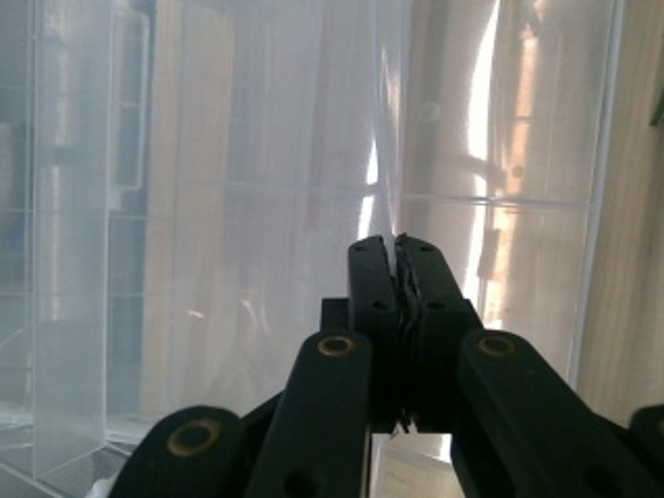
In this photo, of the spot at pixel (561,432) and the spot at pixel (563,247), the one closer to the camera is the spot at pixel (561,432).
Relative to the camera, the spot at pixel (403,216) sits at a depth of 310 millimeters.
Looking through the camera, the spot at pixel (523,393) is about 61 millimeters away.
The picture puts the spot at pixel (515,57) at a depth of 265 millimeters.
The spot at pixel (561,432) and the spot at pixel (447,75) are 274 millimeters apart.
